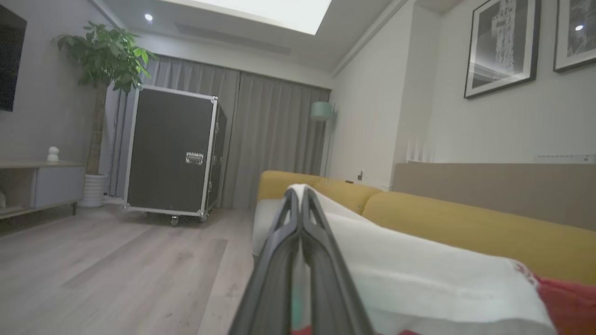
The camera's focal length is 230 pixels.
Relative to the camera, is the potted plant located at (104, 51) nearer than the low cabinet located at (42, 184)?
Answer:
no
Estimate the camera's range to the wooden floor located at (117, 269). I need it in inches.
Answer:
Close to 50.3 in.
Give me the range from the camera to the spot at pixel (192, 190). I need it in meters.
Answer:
Estimated at 2.156 m.
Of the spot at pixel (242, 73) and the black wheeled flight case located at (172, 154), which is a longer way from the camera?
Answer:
Looks like the spot at pixel (242, 73).
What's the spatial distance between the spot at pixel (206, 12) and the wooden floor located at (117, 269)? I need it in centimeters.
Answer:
It comes to 271.1 cm.
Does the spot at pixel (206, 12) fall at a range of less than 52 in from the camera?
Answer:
no
